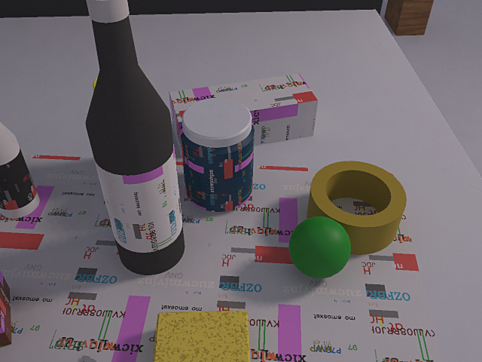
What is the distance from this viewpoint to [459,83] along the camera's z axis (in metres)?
2.060

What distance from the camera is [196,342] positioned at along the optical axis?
455mm

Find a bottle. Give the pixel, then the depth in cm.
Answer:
(133, 148), 42.3 cm

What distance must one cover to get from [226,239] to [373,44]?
56.0 centimetres

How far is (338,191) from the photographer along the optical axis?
626 mm

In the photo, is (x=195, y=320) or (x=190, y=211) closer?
(x=195, y=320)

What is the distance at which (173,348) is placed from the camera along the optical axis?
0.450 metres

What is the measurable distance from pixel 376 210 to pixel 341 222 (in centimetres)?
10.0

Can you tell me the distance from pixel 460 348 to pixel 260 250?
228mm

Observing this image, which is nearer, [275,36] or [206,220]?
[206,220]

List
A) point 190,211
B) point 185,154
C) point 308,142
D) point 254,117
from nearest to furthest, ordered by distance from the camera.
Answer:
point 185,154, point 190,211, point 254,117, point 308,142

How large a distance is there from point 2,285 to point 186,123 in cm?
25.6

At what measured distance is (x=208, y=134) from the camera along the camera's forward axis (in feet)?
1.764

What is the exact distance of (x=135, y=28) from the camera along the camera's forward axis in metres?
0.983

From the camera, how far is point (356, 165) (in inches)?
24.00

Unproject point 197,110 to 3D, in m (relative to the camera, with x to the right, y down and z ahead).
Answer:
(-0.050, -0.082, 0.571)

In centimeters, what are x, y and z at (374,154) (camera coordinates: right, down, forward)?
(19.1, -3.7, 70.0)

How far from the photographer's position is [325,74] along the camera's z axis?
0.860 meters
